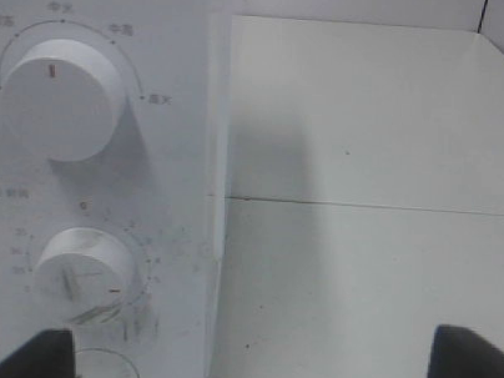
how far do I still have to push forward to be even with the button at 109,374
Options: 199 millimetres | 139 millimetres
139 millimetres

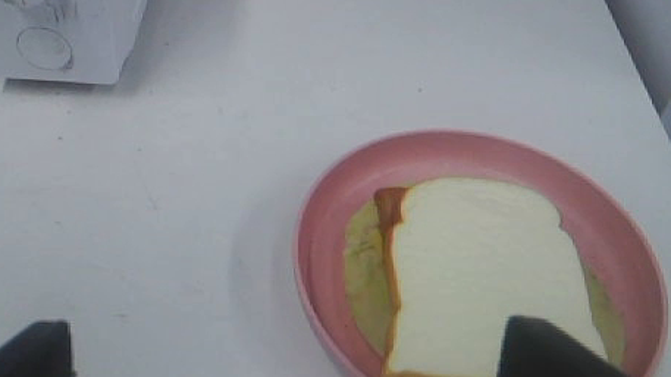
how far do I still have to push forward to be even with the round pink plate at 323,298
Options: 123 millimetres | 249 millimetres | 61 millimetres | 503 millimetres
249 millimetres

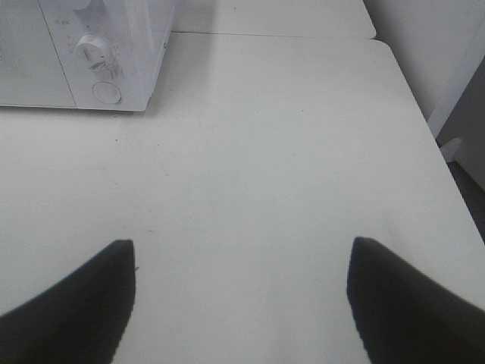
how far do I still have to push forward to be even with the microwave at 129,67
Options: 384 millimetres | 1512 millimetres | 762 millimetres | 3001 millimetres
384 millimetres

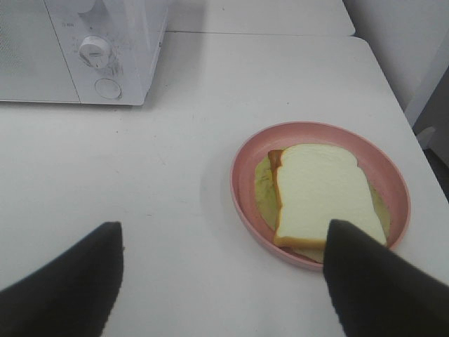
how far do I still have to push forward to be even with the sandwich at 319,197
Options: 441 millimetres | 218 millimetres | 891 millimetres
218 millimetres

